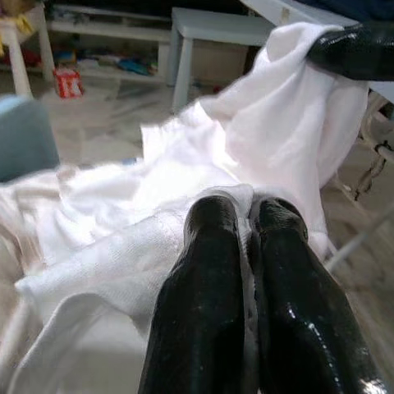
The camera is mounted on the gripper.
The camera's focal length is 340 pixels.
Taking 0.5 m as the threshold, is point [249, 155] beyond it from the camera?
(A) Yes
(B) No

(B) No

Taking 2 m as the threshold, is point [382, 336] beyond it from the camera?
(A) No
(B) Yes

(A) No

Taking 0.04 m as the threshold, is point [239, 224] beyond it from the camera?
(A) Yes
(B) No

(A) Yes

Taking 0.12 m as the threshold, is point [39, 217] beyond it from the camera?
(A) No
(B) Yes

(B) Yes

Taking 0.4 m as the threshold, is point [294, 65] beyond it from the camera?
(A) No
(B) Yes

(A) No

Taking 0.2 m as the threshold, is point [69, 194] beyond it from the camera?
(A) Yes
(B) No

(A) Yes

